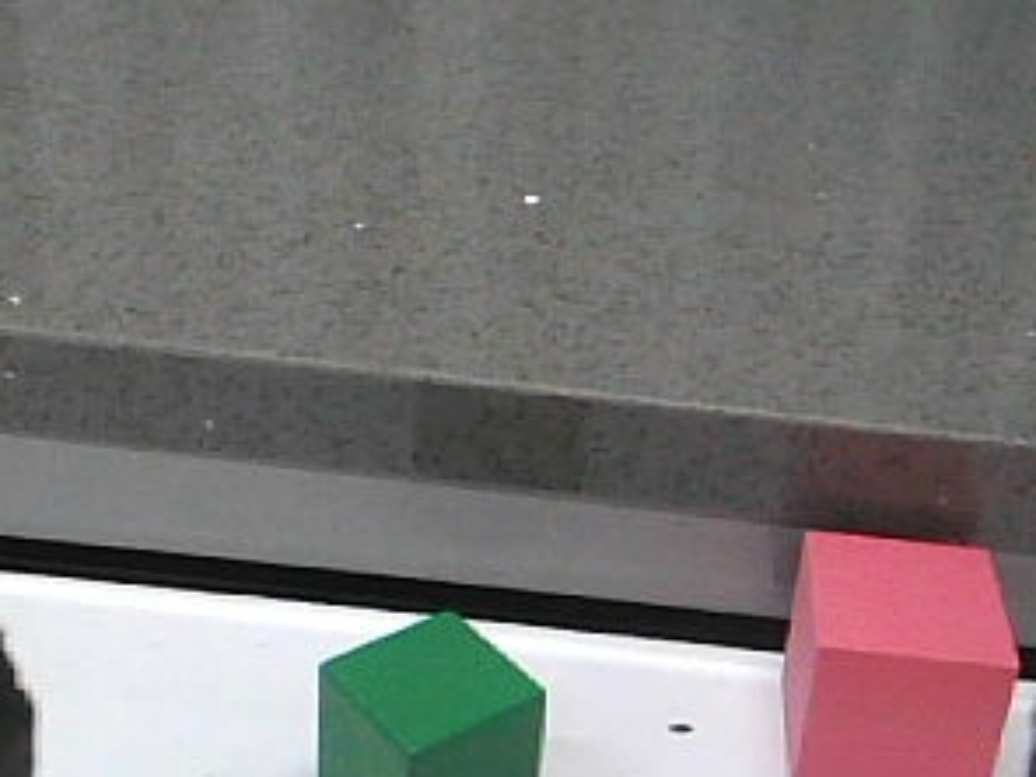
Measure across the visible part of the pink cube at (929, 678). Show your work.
Physical span ≈ 7.1 cm
Edge pixels: (784, 663), (1014, 687)
Span in the image = √((1014 − 784)² + (687 − 663)²) = 231 px
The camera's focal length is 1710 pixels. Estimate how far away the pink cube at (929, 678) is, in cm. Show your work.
Distance from the camera = focal length × physical span / span in the image = 1710 × 7.1 / 231 = 52.6 cm
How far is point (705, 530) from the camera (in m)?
0.578
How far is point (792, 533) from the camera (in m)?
0.574
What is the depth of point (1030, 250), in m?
0.685
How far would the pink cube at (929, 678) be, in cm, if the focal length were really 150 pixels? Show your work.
Distance from the camera = focal length × physical span / span in the image = 150 × 7.1 / 231 = 4.6 cm
